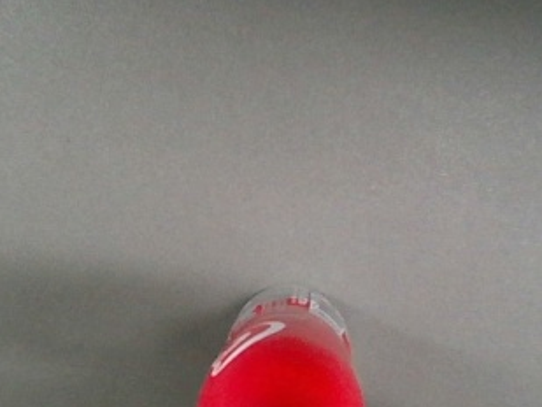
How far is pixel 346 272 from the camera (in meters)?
0.290

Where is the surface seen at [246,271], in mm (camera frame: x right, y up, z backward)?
(-10, -29, -291)

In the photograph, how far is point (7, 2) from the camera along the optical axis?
29.3 cm

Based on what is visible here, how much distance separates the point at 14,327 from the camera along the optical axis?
0.296 meters

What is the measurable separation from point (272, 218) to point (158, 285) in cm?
5.7

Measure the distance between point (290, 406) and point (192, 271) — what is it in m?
0.135

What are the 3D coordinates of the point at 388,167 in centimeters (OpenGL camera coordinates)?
(5.0, 1.5, -28.9)

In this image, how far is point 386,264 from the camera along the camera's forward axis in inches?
11.39

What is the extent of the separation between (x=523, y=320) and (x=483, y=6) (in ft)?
0.441

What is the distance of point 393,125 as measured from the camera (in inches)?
11.34

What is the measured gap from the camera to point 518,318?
0.288 m

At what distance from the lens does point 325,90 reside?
289mm

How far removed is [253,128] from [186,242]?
0.056 meters

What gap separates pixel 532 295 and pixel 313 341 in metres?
0.140

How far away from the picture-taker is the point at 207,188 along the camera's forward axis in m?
0.291

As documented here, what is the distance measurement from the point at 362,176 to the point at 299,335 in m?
0.112

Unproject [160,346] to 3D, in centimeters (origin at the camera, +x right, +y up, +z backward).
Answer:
(-4.8, -6.3, -29.3)

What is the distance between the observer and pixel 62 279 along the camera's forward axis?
29.5 centimetres
